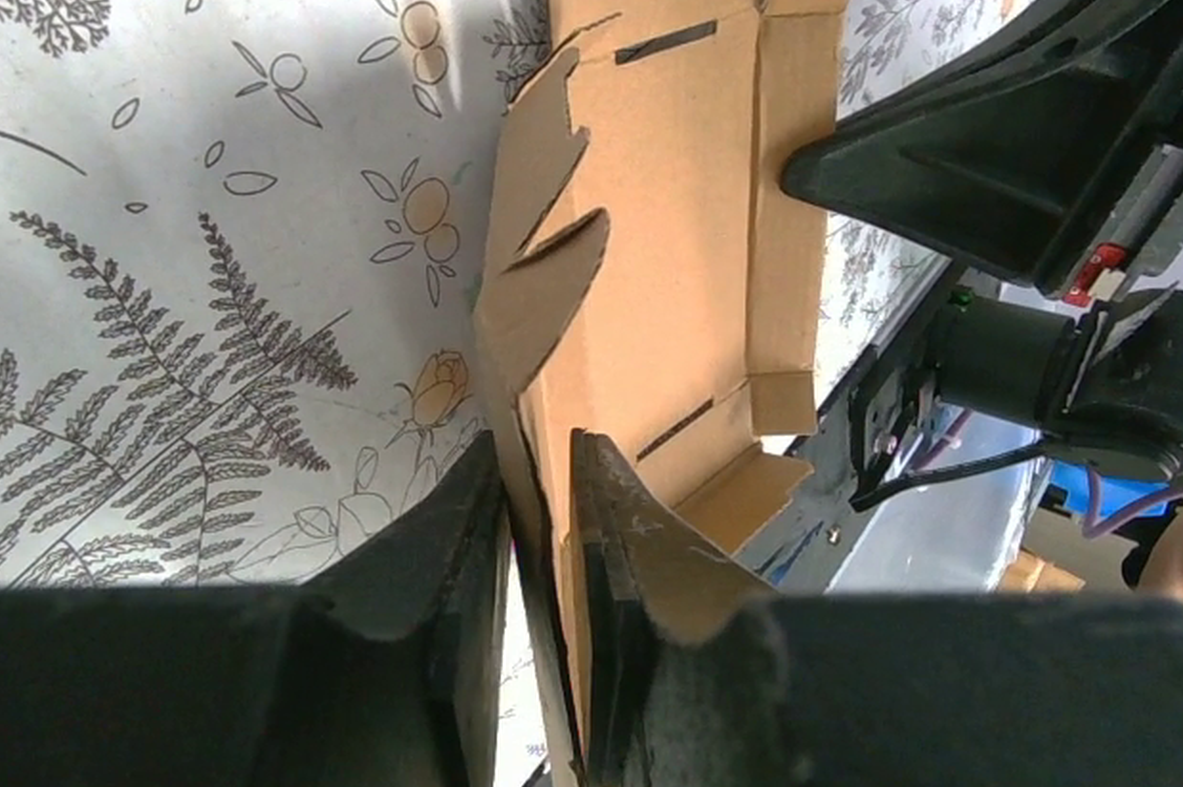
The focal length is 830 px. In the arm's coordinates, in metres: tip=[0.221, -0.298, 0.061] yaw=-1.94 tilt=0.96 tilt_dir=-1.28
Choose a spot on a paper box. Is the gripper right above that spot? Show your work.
Paper box: at (645, 314)
Spot straight below the gripper: (378, 378)
Offset right in the picture ≈ 0.087 m
Offset up in the picture ≈ -0.004 m
Picture right, in the arm's axes = (cos(yaw), sin(yaw)) = (cos(-1.94), sin(-1.94)) = (-0.361, -0.933)
Picture up, in the arm's axes = (-sin(yaw), cos(yaw)) = (0.933, -0.361)
Move = offset right × picture right + offset up × picture up = 0.087 × (-0.361, -0.933) + (-0.004) × (0.933, -0.361) = (-0.035, -0.080) m
Goal = tip + move = (0.221, -0.298) + (-0.035, -0.080) = (0.186, -0.378) m
Distance to move = √((-0.035)² + (-0.080)²) = 0.087 m
Lined up (within 0.02 m)? 0.087 ≥ 0.02, so no
